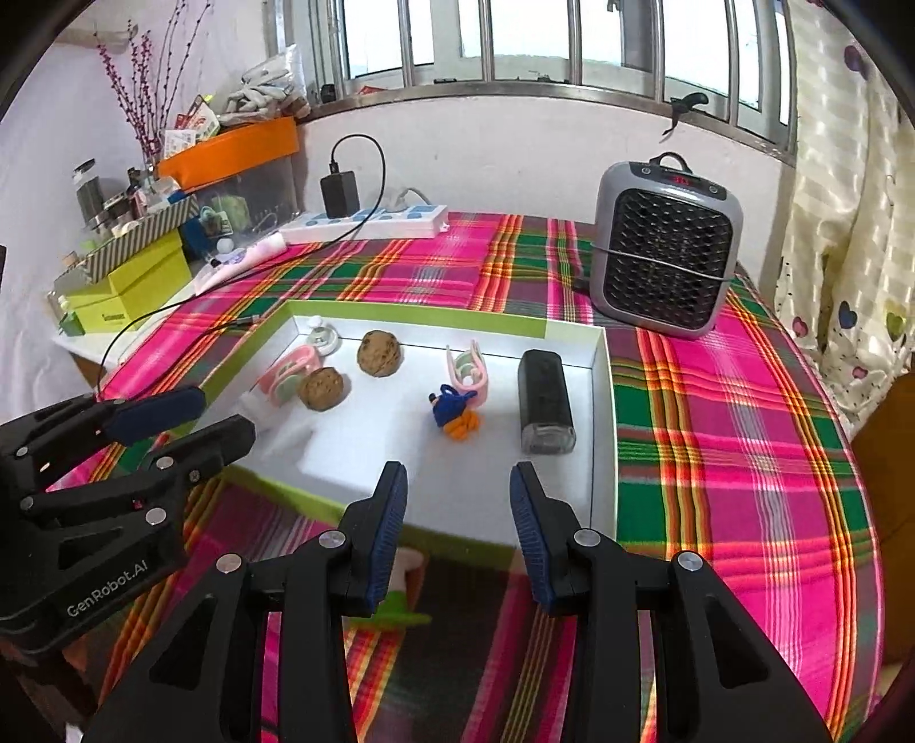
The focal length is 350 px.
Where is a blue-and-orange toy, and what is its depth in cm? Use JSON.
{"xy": [456, 419], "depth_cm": 18.9}
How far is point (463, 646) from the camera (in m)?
0.116
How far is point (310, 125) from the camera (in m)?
0.502
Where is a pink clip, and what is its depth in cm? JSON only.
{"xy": [468, 372], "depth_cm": 21.8}
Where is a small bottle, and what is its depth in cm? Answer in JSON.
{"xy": [325, 339], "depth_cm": 24.6}
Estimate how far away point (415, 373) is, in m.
0.234
